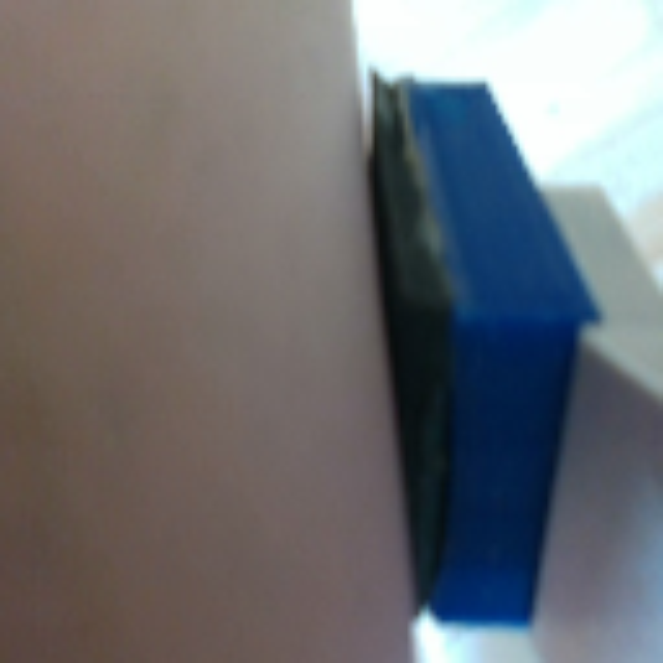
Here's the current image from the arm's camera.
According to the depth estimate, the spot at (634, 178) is 35.9 cm from the camera.
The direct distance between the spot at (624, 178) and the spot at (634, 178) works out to 0.6 cm.
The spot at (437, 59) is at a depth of 32.6 cm.
